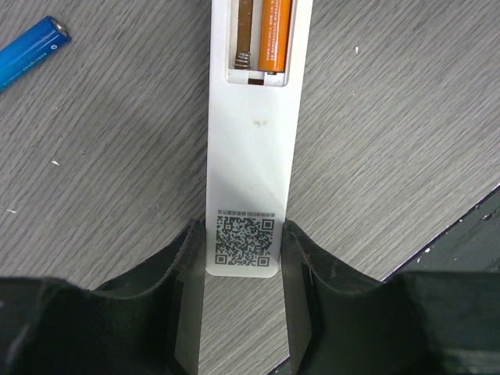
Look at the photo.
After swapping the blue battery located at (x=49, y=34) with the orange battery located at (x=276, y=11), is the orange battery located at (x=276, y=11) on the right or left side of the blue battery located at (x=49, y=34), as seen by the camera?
left
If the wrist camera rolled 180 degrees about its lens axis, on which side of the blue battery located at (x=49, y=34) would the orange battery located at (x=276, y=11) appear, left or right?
left
